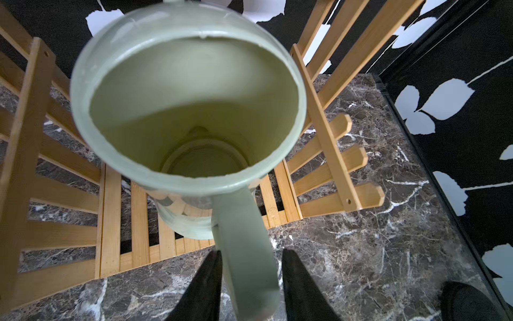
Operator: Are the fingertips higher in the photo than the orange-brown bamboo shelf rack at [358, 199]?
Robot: No.
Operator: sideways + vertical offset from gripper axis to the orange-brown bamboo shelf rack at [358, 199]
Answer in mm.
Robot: The in-plane displacement from the gripper axis to the orange-brown bamboo shelf rack at [358, 199] amounts to 107 mm to the right and 30 mm down.
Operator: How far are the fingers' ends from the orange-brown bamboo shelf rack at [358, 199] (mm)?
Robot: Around 137 mm to the orange-brown bamboo shelf rack at [358, 199].
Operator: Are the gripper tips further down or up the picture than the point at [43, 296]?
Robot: In the picture, the gripper tips appear further up.
